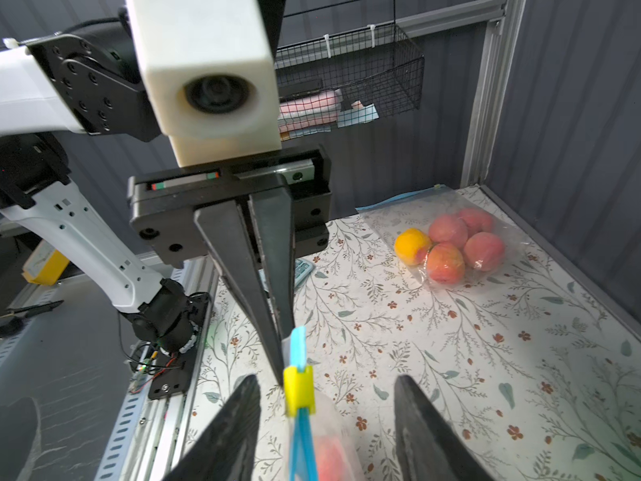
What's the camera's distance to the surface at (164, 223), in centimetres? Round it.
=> Somewhere near 12 centimetres.
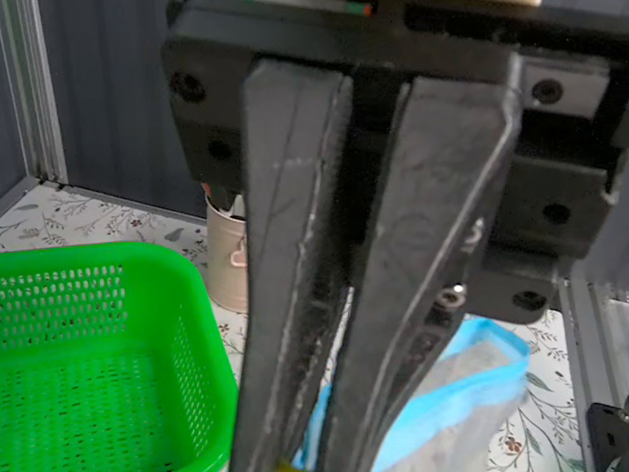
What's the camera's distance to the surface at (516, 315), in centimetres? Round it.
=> Somewhere near 14 centimetres.
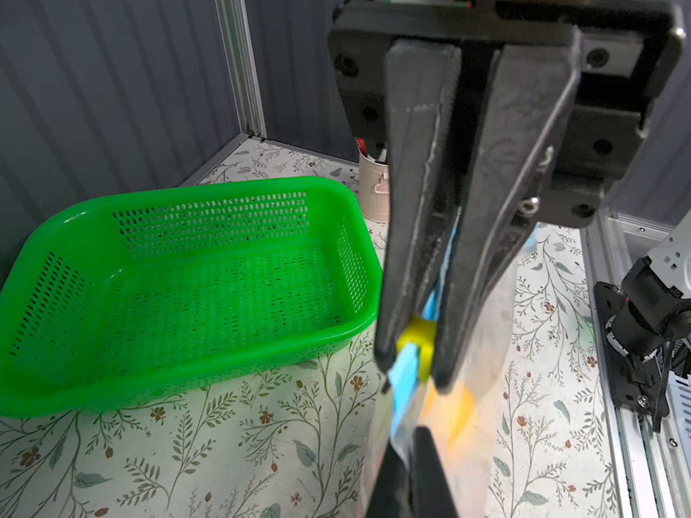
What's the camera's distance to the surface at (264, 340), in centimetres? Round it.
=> Somewhere near 50 centimetres.
